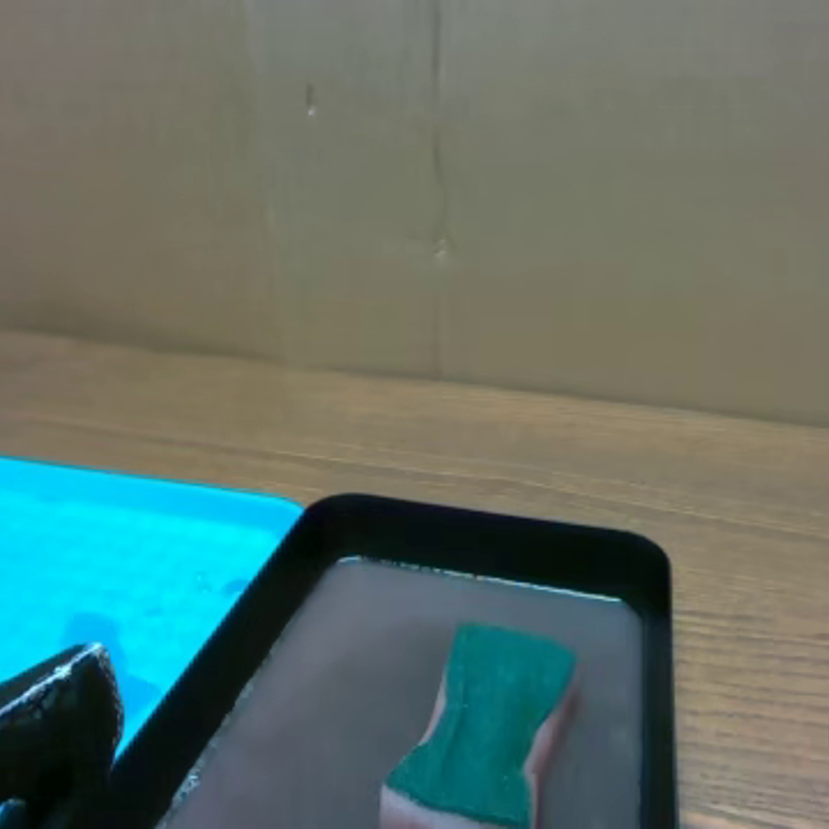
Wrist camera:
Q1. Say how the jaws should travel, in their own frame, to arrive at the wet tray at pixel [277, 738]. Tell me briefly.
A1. Move 8.1 cm left, 17.9 cm down and 15.1 cm forward.

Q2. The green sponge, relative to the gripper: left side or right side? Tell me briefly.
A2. My answer: right.

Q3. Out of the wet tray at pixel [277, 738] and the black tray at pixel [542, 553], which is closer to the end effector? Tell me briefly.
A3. The wet tray is nearer.

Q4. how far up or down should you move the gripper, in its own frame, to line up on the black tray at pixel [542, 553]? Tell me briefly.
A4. Shift 15.8 cm down.

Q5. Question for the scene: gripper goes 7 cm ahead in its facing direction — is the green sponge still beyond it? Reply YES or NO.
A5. YES

